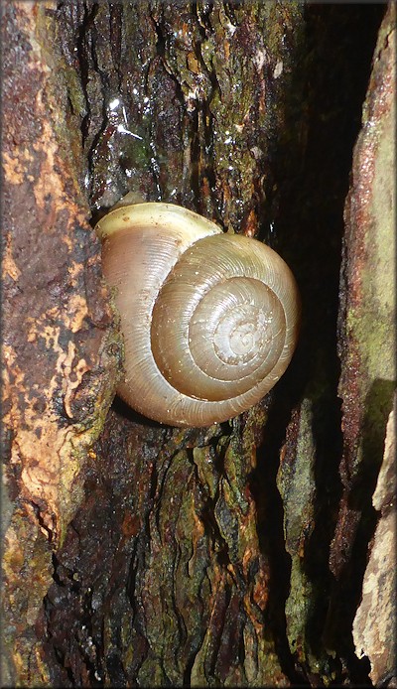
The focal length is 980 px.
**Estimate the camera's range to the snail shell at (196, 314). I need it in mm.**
102mm

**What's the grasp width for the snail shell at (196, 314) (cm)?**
2.4cm

